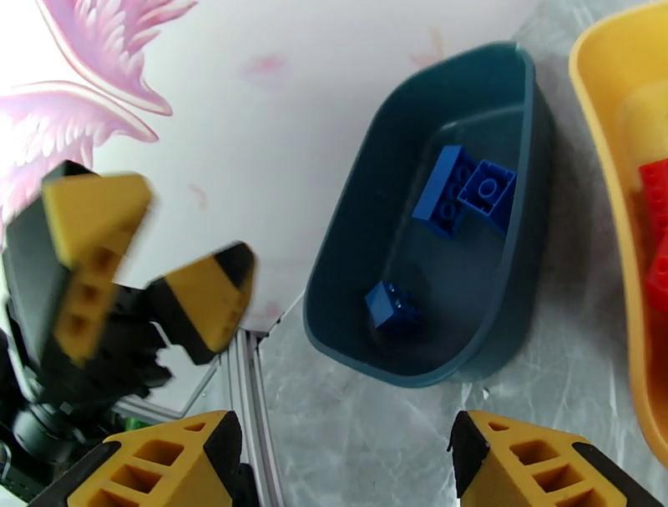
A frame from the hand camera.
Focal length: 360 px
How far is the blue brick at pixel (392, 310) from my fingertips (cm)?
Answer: 14 cm
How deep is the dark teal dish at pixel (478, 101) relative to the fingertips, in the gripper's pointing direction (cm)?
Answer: 24 cm
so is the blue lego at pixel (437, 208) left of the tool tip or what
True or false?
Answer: false
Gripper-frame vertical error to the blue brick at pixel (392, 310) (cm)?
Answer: 5 cm down
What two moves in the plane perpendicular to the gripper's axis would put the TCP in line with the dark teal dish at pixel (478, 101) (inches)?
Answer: 5 in right; 3 in up
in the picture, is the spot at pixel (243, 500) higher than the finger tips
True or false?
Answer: false
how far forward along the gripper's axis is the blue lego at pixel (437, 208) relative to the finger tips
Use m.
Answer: 0.18 m
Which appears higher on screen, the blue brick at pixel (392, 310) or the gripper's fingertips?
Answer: the blue brick at pixel (392, 310)
